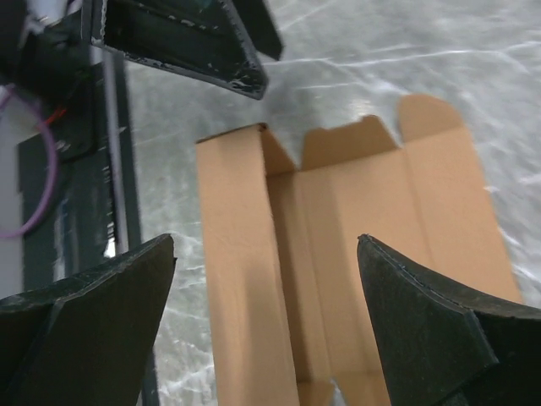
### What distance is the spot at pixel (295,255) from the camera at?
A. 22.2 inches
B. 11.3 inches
B

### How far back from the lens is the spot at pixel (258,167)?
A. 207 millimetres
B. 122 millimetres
A

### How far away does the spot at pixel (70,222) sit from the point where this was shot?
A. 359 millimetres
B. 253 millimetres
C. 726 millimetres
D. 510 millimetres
A

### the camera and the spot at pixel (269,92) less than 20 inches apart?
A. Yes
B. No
A

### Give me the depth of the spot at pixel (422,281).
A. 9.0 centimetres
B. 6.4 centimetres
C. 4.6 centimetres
A

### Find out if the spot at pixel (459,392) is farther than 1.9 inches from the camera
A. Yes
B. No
A

